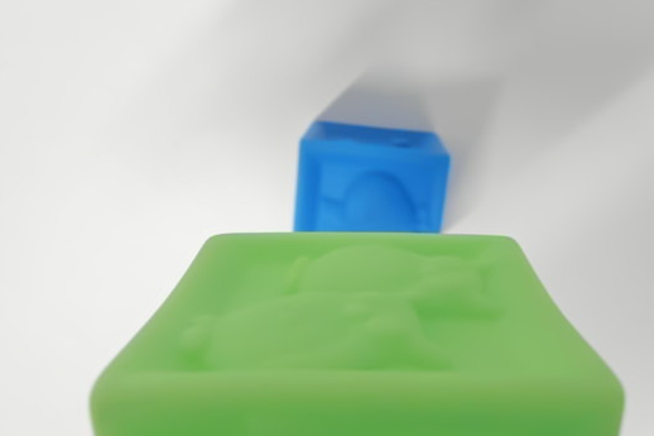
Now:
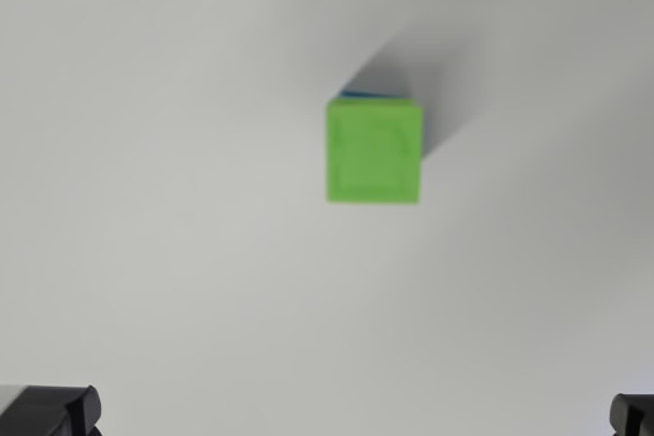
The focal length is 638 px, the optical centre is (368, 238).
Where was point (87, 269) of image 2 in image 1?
out of view
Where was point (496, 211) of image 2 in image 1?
[567, 309]
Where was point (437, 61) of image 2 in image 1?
[476, 71]
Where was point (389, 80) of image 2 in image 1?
[395, 102]
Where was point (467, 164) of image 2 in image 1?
[522, 238]
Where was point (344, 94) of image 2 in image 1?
[320, 125]
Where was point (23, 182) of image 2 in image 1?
out of view
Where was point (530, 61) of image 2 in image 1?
[633, 70]
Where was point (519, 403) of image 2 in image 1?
out of view
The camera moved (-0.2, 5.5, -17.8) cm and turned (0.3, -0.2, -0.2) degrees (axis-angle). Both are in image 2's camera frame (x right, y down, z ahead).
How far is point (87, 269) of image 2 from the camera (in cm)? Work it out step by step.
In image 1: out of view, so can't triangulate
Estimated depth: about 48.9 cm
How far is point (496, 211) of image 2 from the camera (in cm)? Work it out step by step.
In image 1: (567, 309)
Lens distortion: small
Without the rotation = (567, 309) rotated by (-0.3, 0.2, 0.2) degrees = (569, 313)
Parallax in y = 313 - 211 = 102 px
Pixels from centre = 313 - 238 = 75 px
Depth = (focal length * move down - pixels from centre * move ahead) / parallax = (638 * 5.5 - 75 * (-17.8)) / 102 = (3509 - (-1335)) / 102 = 4844 / 102 = 47.5 cm
